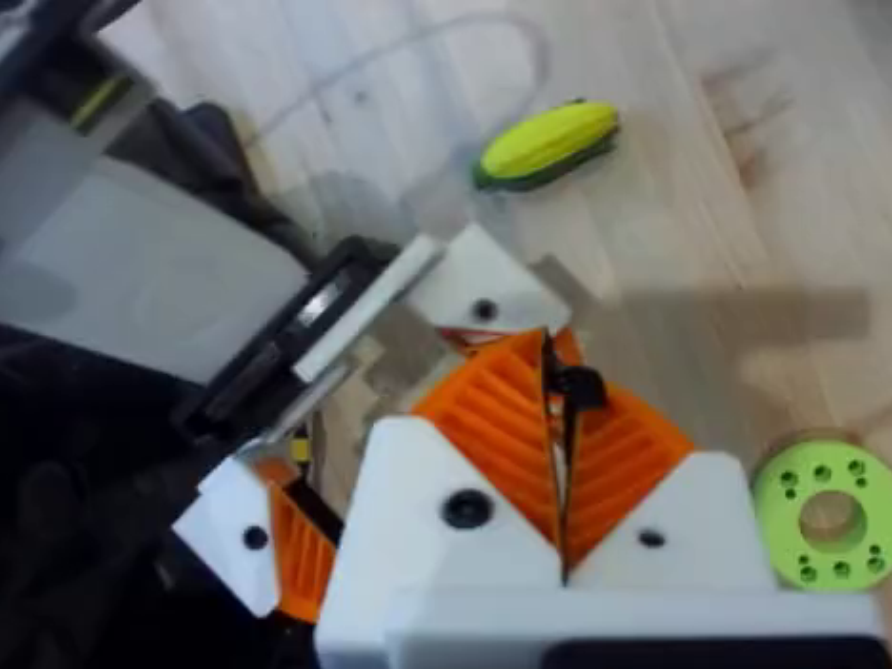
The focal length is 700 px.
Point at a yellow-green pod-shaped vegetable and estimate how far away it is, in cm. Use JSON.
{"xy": [546, 141], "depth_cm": 40.1}
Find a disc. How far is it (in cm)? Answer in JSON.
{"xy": [830, 515], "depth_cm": 41.9}
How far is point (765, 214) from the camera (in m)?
0.416
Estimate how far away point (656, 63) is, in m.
0.419
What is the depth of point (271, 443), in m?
0.295
